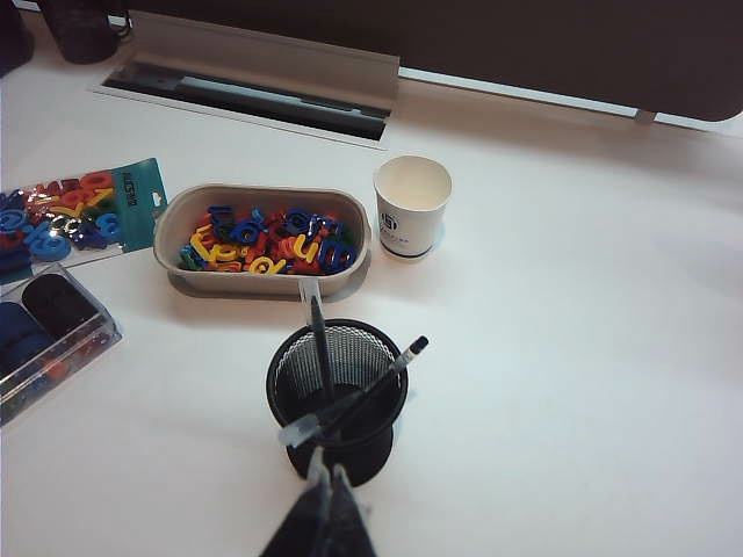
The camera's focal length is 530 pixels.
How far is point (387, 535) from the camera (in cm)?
37.4
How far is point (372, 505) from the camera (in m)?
0.386
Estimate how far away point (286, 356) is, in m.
0.355
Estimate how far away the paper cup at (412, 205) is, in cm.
49.9
